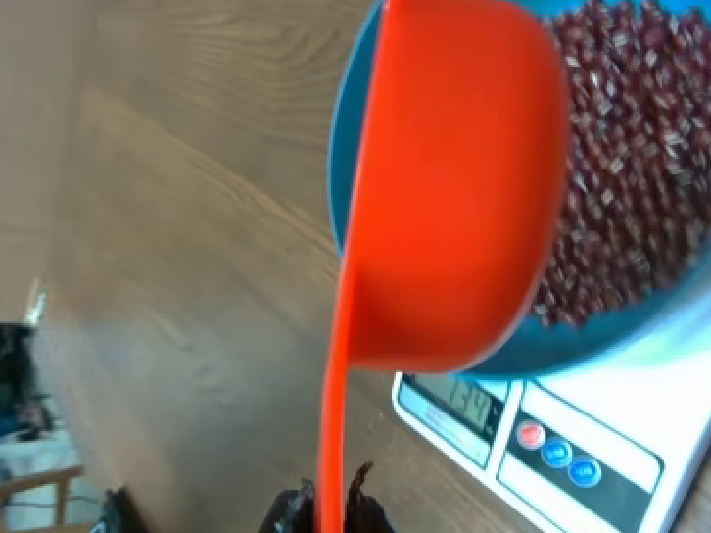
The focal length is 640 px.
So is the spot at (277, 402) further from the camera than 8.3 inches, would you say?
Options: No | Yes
Yes
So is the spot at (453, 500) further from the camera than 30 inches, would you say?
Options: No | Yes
No
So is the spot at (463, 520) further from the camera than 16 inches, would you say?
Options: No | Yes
No
